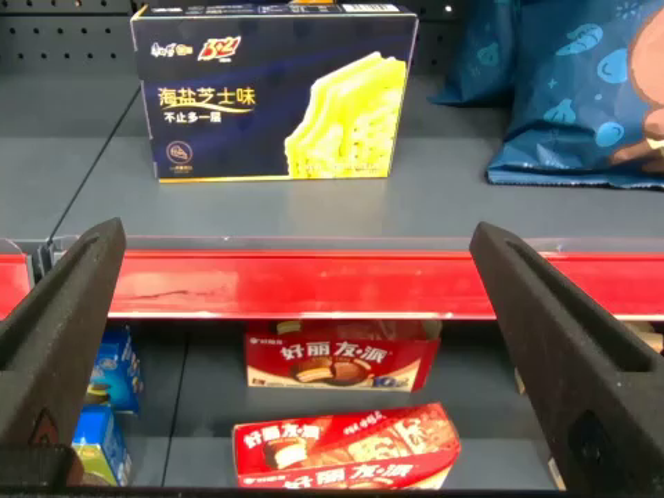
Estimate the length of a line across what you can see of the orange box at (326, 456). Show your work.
Physical size ≈ 24.6 cm
Opposite edges: (235, 465), (459, 444)
Size in the image = sqrt((459 - 235)^2 + (465 - 444)^2) = 225 px
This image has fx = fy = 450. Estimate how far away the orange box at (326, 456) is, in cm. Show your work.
Distance from the camera = focal length * physical size / size in the image = 450 * 24.6 / 225 = 49.2 cm
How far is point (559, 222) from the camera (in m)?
0.29
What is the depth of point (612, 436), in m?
0.07
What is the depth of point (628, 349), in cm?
8.1
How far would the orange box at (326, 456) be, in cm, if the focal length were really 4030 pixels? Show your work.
Distance from the camera = focal length * physical size / size in the image = 4030 * 24.6 / 225 = 440.6 cm
